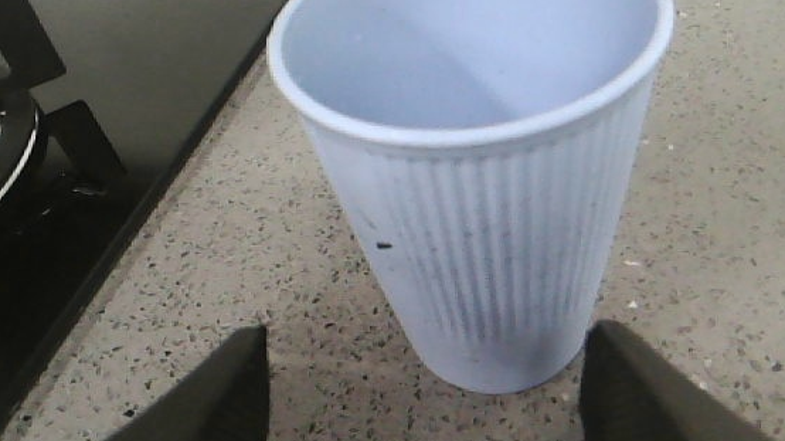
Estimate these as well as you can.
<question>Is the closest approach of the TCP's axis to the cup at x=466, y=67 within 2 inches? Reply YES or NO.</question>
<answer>YES.</answer>
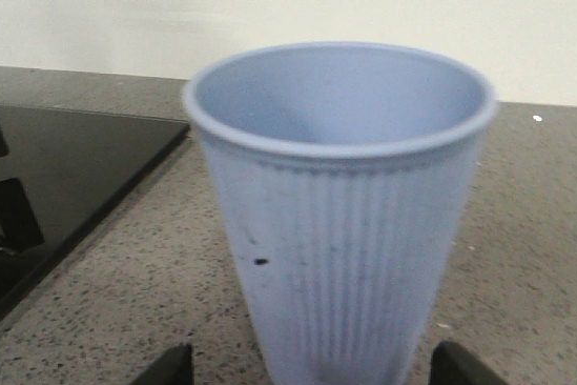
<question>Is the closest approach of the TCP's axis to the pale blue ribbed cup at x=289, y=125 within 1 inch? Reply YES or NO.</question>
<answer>NO.</answer>
